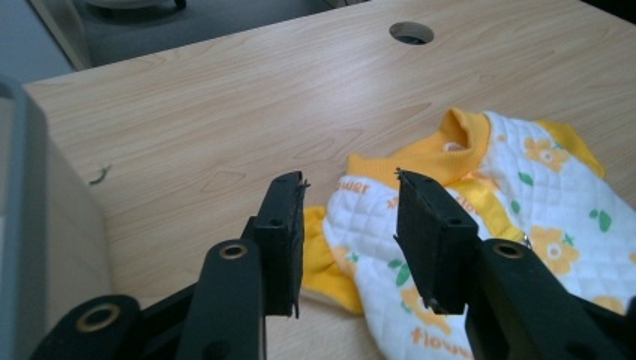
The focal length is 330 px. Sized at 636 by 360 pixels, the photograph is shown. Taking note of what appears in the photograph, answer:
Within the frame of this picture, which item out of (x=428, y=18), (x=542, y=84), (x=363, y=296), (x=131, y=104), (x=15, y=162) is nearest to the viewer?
(x=15, y=162)

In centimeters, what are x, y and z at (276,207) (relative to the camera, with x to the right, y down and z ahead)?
(-1.0, 0.7, 8.1)

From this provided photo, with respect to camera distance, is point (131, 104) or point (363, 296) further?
point (131, 104)

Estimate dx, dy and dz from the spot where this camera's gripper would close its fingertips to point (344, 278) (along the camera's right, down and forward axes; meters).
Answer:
(0.004, 0.047, 0.063)

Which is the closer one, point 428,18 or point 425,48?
point 425,48

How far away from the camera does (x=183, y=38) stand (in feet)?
4.245

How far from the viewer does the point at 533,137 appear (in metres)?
0.228

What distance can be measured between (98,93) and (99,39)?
1.300 meters

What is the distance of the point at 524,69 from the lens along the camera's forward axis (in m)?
0.317

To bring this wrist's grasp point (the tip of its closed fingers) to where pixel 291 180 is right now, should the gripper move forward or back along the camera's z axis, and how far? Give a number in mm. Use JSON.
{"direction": "back", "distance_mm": 18}

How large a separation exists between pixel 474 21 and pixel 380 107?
0.666 ft

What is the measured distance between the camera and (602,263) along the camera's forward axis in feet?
0.614

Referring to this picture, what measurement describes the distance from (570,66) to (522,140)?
0.172 metres

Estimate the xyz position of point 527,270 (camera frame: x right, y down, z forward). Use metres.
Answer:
(0.041, 0.018, 0.063)

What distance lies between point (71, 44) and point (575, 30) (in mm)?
1297

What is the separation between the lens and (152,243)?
194mm

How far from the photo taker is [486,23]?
0.373 metres

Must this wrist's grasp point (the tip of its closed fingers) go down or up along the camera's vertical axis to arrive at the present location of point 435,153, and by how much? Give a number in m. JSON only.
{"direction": "up", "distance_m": 0.023}

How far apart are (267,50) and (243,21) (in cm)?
122.4

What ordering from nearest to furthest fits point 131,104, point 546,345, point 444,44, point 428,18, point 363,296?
point 546,345 < point 363,296 < point 131,104 < point 444,44 < point 428,18

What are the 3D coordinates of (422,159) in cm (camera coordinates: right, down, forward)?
(6.8, -1.3, 20.9)

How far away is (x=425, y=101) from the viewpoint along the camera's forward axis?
11.13 inches

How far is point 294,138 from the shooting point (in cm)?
25.0

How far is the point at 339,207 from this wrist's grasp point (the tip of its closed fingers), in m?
0.080

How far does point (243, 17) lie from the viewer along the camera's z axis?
141.1 cm

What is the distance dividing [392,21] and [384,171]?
0.793 ft

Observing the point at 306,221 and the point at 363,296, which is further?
the point at 306,221
